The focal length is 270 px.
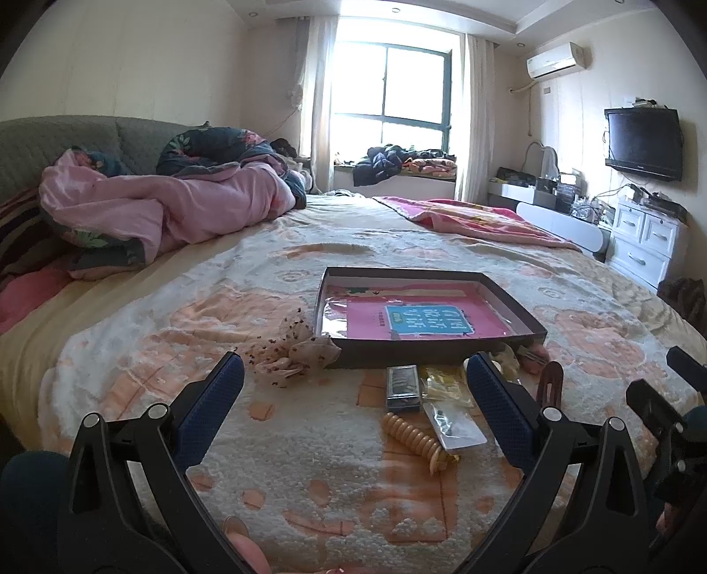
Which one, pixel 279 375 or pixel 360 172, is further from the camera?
pixel 360 172

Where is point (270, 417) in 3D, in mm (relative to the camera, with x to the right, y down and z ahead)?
(-72, 119, 211)

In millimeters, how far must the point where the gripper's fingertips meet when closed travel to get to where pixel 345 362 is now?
160

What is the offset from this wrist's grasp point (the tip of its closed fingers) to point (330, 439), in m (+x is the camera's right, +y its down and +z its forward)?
(-0.018, 0.093, 0.063)

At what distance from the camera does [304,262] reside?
0.610 m

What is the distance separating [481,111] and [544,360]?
312.8 centimetres

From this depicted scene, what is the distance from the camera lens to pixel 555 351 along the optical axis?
0.305 metres

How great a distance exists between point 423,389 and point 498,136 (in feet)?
11.029

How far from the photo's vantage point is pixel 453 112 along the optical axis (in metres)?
2.871

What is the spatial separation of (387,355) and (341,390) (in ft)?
0.204

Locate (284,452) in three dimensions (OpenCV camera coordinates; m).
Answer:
(-0.053, 0.134, 0.178)

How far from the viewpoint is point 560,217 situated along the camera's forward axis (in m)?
1.649

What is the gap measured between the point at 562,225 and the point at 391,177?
6.009 ft

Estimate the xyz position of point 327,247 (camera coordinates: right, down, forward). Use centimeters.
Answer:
(-6.4, -8.7, 69.1)

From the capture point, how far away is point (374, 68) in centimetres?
276.1

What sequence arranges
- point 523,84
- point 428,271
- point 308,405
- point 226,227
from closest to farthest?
point 308,405 < point 428,271 < point 226,227 < point 523,84

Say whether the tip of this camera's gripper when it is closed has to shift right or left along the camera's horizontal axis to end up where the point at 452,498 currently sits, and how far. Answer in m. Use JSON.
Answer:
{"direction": "right", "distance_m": 0.074}

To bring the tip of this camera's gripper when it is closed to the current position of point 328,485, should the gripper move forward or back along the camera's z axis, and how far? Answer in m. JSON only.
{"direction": "forward", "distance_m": 0.026}

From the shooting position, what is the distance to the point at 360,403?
9.31 inches

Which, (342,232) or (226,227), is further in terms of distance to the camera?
(342,232)

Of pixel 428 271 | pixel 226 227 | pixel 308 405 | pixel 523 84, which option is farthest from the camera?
pixel 523 84

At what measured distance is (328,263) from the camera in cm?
60.8

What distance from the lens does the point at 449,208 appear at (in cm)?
144.6

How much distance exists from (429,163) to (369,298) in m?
2.828

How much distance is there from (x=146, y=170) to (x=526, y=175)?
349.6cm

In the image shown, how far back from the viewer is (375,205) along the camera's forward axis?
1.503m
